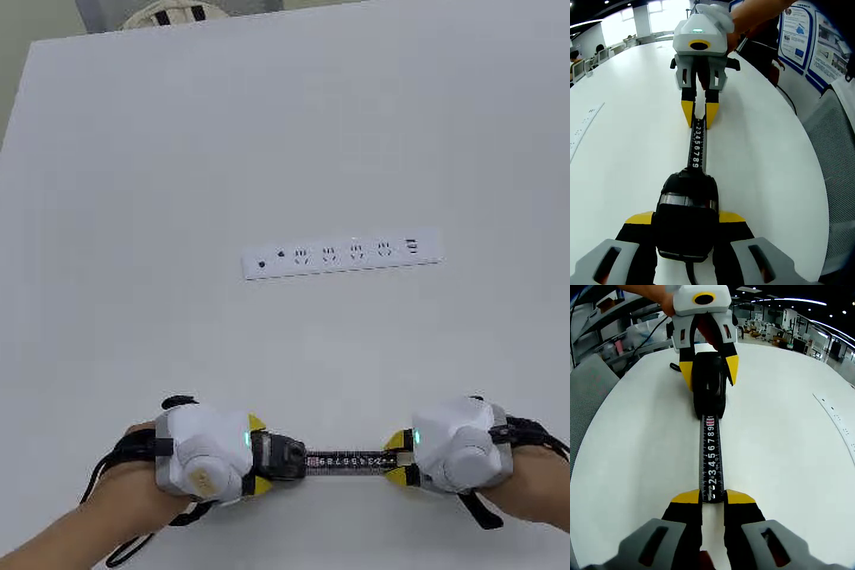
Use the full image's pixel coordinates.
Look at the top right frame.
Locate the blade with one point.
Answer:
(696, 147)

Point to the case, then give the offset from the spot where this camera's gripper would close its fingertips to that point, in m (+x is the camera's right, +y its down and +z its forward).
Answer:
(686, 213), offset (0.002, -0.024, -0.045)

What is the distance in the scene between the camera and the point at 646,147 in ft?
0.612

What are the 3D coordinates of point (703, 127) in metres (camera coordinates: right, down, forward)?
(-0.015, -0.026, 0.217)

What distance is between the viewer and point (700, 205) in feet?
0.232

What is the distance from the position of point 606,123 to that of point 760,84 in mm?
490

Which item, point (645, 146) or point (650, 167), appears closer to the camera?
point (650, 167)

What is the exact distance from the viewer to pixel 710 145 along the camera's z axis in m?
0.206

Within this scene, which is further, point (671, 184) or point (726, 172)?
point (726, 172)

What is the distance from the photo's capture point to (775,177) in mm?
186

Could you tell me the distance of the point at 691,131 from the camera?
0.719 feet

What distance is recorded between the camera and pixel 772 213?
150mm

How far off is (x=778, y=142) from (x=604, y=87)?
0.605 m

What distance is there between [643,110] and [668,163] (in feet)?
0.503

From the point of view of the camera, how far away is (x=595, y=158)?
0.509ft

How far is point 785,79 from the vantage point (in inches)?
54.11

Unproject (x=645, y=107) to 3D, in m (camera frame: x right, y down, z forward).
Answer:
(-0.150, -0.084, 0.250)

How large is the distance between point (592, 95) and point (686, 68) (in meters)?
0.426

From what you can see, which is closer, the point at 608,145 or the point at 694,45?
the point at 694,45
